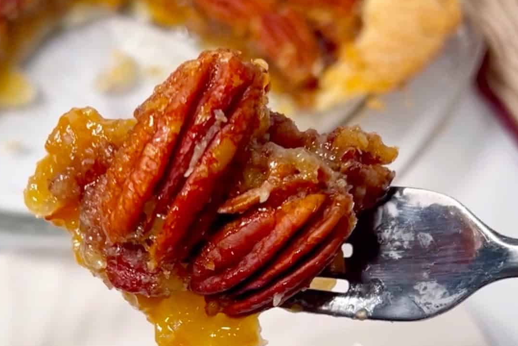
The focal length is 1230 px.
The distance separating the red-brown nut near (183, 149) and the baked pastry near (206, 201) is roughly 0.009m.
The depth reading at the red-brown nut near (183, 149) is 0.182m.
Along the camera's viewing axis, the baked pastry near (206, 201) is 0.180m out.
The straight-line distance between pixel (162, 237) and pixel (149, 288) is 0.009m.
